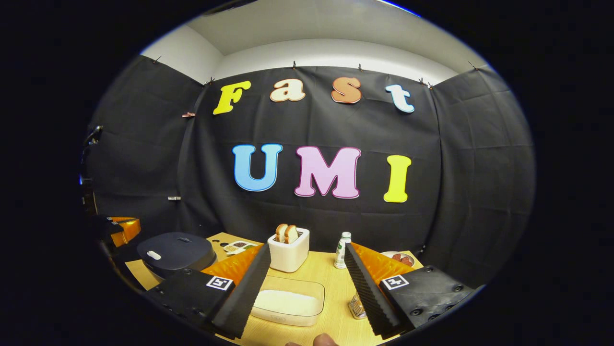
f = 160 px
<question>is pixel (393,84) closer than 49 centimetres to the camera</question>
<answer>Nope.</answer>
<question>Need to know the nearer one: the small dish seen at (237,247) or pixel (426,119).</question>
<answer>small dish seen at (237,247)</answer>
<question>how far between the white toaster seen at (288,250) and the small dish seen at (237,247)
Answer in cm. Leave out the unit.</question>
<answer>34.3</answer>
<question>In this image, is the white toaster seen at (288,250) over 87 centimetres away from the camera?</question>
<answer>Nope.</answer>
<question>What's the camera depth reading for the wooden table seen at (331,283) in cm? Leave out the unit.</question>
<answer>45.6</answer>
